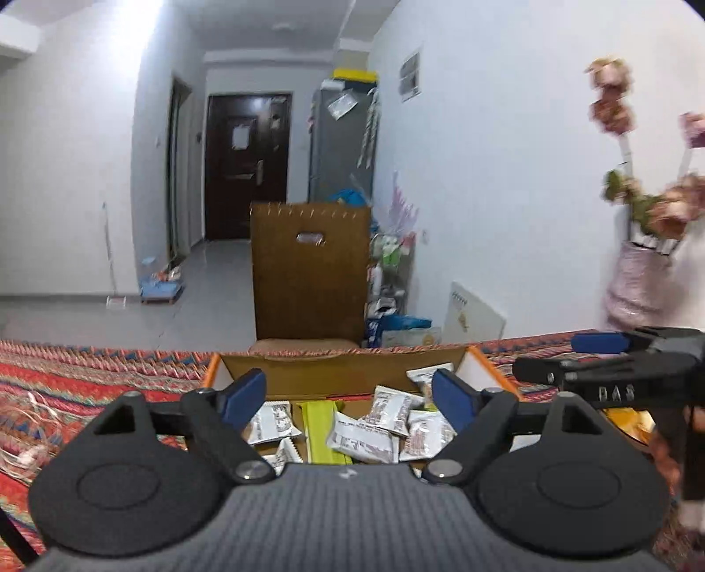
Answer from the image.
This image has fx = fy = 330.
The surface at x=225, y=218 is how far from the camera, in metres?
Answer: 4.26 metres.
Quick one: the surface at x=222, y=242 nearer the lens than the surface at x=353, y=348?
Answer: No.
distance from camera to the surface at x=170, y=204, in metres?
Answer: 3.05 metres.
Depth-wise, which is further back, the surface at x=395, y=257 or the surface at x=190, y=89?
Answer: The surface at x=190, y=89.
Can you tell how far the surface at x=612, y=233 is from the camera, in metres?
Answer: 0.62 metres.
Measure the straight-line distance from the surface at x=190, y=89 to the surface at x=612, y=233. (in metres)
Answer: 4.08 metres.
